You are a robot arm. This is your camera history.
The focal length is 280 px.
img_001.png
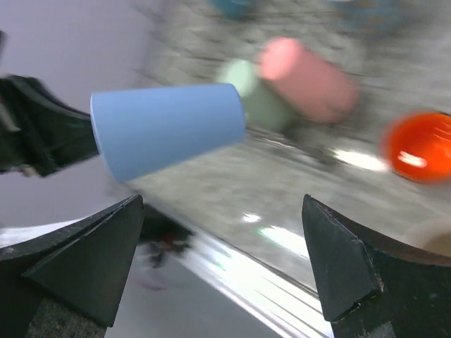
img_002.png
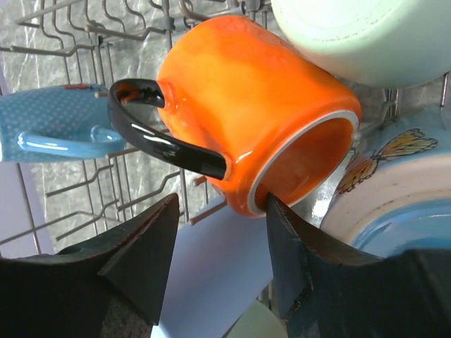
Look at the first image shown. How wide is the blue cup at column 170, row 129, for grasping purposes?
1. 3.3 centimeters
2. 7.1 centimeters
2
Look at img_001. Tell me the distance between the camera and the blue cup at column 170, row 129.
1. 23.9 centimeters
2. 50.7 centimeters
1
